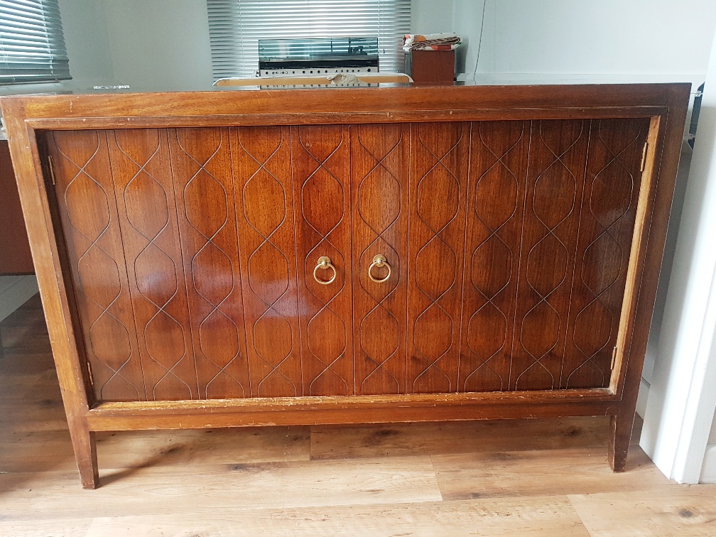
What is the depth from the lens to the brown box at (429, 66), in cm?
244.6
